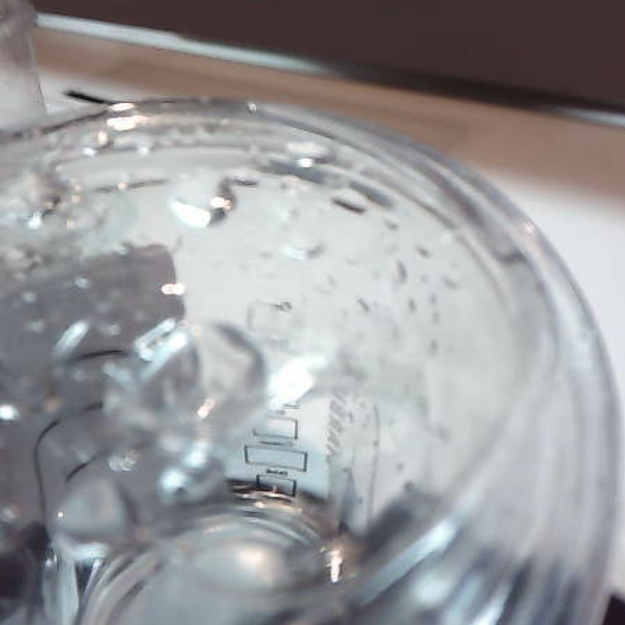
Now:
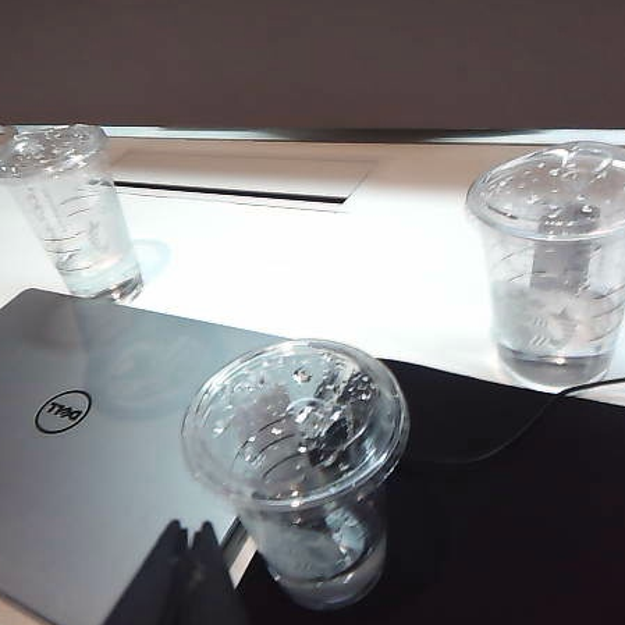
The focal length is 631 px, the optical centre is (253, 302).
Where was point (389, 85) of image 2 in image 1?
[507, 14]
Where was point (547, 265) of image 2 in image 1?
out of view
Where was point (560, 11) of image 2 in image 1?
out of view
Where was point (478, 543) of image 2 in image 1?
out of view
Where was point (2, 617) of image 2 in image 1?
out of view
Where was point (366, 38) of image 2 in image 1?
out of view
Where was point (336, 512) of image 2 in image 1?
out of view
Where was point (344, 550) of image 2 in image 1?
out of view
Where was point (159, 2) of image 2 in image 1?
out of view
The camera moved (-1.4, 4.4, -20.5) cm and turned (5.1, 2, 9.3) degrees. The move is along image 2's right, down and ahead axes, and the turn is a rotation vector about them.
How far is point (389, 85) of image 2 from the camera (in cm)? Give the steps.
Same point in image 1: (507, 14)
Lens distortion: small
Without the rotation = (507, 14) rotated by (-5.1, -2, -9.3) degrees = (430, 49)
Shift in x = 430 - 389 = 41 px
Pixels from centre = 430 - 253 = 177 px
Depth = (focal length × move right - pixels from centre × move ahead) / shift = (631 × (-1.4) - 177 × (-20.5)) / 41 = (-883.4 - (-3628.5)) / 41 = 2745.1 / 41 = 67.0 cm
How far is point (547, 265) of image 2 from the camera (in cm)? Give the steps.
Same point in image 1: out of view, so can't triangulate
Depth ≈ 32.5 cm
